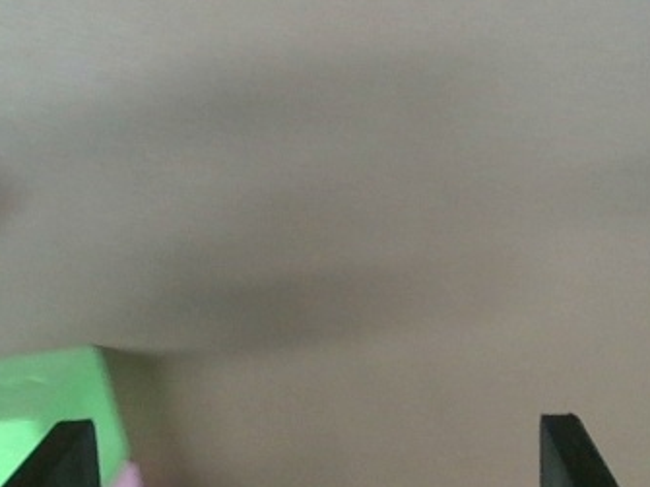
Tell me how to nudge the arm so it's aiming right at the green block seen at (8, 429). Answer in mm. 129 to the left, 62 down
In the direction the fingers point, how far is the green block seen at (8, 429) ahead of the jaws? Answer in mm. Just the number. 120
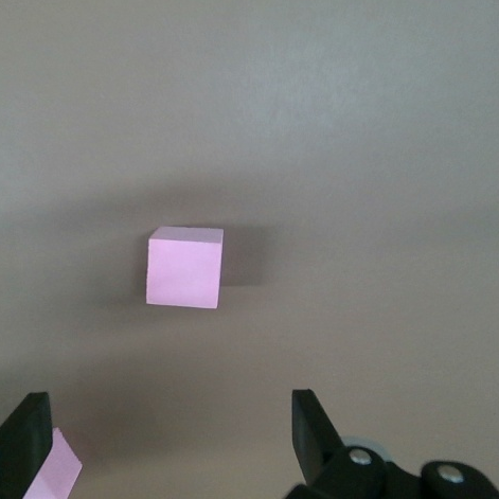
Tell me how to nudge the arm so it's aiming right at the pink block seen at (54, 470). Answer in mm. 146 to the left, 218 down
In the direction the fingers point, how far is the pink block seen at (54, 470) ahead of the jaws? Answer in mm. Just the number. 259
